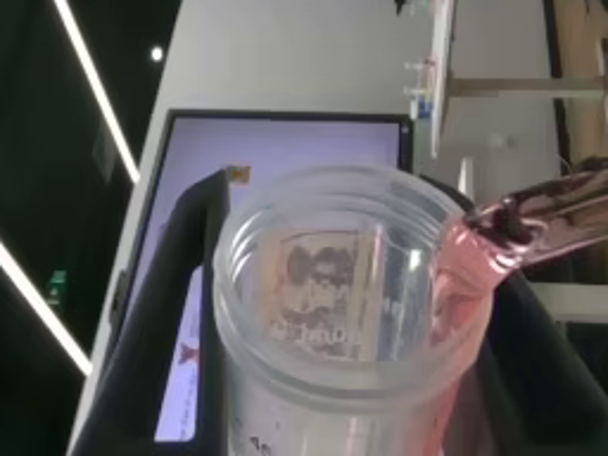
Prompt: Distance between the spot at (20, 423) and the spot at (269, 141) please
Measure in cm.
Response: 278.7 cm.

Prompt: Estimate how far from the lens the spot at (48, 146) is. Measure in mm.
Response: 5187 mm.

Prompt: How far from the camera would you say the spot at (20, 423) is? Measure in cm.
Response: 501.4 cm.

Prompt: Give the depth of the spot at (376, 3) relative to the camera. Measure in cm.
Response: 434.8 cm.

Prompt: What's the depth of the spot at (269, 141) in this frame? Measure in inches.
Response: 144.9 in.

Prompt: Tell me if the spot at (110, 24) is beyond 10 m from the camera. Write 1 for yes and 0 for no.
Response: 0

